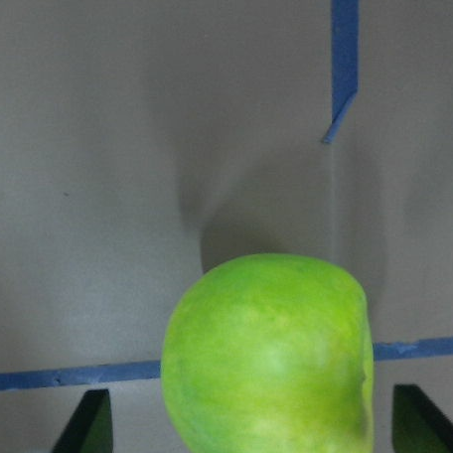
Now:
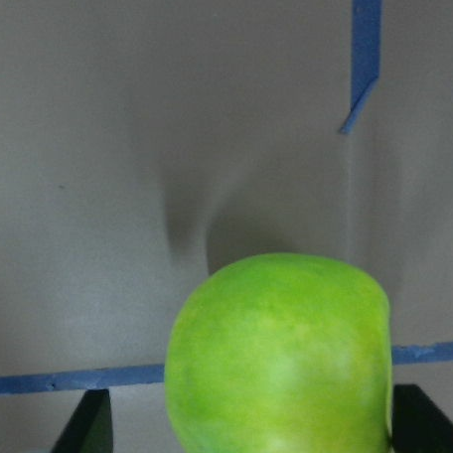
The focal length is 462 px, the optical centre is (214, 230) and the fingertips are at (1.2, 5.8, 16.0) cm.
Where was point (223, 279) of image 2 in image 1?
[213, 277]
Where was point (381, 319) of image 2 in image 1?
[356, 311]
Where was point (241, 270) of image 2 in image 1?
[230, 268]
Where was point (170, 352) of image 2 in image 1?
[165, 345]
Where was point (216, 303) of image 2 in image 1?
[206, 299]
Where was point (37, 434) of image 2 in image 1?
[42, 430]
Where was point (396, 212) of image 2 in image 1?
[377, 216]
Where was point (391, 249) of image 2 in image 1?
[374, 251]
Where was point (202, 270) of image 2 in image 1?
[196, 271]
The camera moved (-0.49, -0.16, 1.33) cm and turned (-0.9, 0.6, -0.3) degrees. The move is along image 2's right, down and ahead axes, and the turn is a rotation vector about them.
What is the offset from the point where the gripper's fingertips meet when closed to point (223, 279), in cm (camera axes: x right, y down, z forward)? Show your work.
In image 1: (213, 277)
Lens distortion: small
Without the rotation = (213, 277) rotated by (0.9, -0.6, 0.3) degrees = (208, 270)
Parallax in x = 208 - 223 = -15 px
Pixels from centre = 208 - 214 = -6 px
Depth = (focal length * move right - pixels from centre * move ahead) / parallax = (462 * (-0.49) - (-6) * 1.33) / (-15) = (-226.38 - (-7.98)) / (-15) = -218.4 / (-15) = 14.6 cm
Right of the camera = (x - centre x) * depth / focal length = (223 - 214) * 14.6 / 462 = 0.3 cm
Down from the camera = (y - centre y) * depth / focal length = (279 - 230) * 14.6 / 462 = 1.5 cm
Offset = (right, down, depth) - fingertips = (0.3, 1.5, 14.6) - (1.2, 5.8, 16.0) = (-0.9, -4.3, -1.4) cm
Would closing now pinch that exact spot? no
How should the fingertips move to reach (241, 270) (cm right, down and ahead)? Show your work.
In image 1: (230, 268)
Lens distortion: small
Without the rotation = (230, 268) rotated by (0.9, -0.6, 0.3) degrees = (225, 261)
Parallax in x = 225 - 241 = -16 px
Pixels from centre = 225 - 214 = 11 px
Depth = (focal length * move right - pixels from centre * move ahead) / parallax = (462 * (-0.49) - 11 * 1.33) / (-16) = (-226.38 - 14.63) / (-16) = -241.01 / (-16) = 15.1 cm
Right of the camera = (x - centre x) * depth / focal length = (241 - 214) * 15.1 / 462 = 0.9 cm
Down from the camera = (y - centre y) * depth / focal length = (270 - 230) * 15.1 / 462 = 1.3 cm
Offset = (right, down, depth) - fingertips = (0.9, 1.3, 15.1) - (1.2, 5.8, 16.0) = (-0.3, -4.5, -0.9) cm
Would closing now pinch that exact spot? no
